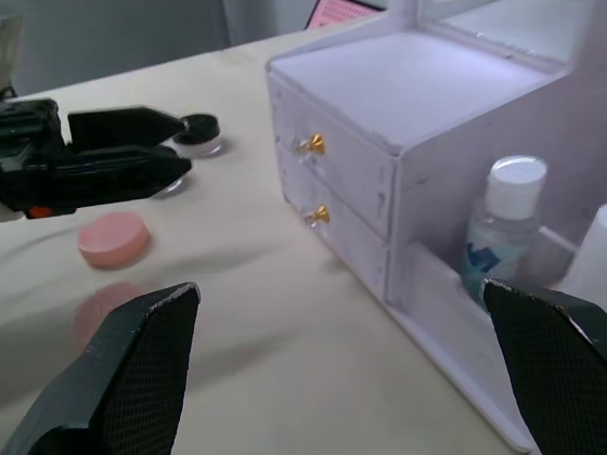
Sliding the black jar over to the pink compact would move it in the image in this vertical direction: down.
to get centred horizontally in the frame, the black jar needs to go right.
